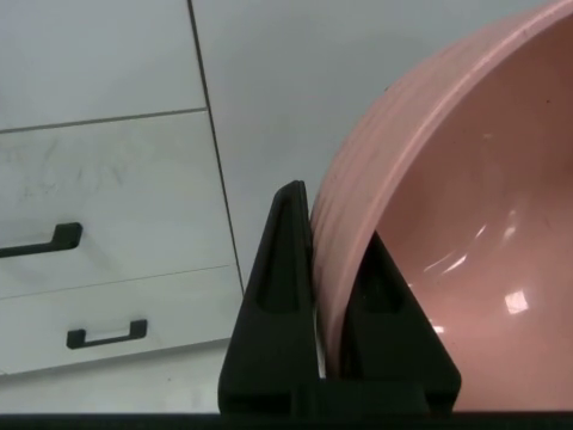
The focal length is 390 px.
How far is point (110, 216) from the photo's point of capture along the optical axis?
0.310 metres

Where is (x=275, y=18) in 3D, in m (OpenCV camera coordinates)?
(-0.006, -0.104, 0.207)

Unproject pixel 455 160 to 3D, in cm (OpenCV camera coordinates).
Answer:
(6.3, -2.0, 14.5)

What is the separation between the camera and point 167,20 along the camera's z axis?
0.654 feet

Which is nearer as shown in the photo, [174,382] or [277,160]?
[277,160]

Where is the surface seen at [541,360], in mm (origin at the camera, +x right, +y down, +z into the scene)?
(104, 59, 157)

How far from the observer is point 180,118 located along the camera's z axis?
0.247 metres

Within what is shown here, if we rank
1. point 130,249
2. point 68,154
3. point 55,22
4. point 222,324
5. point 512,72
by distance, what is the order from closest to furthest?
point 512,72
point 55,22
point 68,154
point 130,249
point 222,324

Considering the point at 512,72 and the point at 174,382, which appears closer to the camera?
the point at 512,72

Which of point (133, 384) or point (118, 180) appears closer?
point (118, 180)

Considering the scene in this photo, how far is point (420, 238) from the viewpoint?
0.156 m

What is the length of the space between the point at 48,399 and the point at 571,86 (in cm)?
76.1

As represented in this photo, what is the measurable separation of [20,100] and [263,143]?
0.146 m

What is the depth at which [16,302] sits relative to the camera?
38.9cm

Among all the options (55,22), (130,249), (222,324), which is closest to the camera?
(55,22)

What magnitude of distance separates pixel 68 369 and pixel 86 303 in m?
0.322

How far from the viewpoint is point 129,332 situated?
0.479m

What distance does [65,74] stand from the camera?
0.214 m

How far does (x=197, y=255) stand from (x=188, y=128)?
5.93 inches

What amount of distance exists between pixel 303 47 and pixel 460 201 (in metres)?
0.127

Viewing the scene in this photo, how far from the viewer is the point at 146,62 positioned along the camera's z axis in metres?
0.215

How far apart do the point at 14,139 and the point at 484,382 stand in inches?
11.30

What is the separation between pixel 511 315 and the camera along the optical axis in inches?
6.48
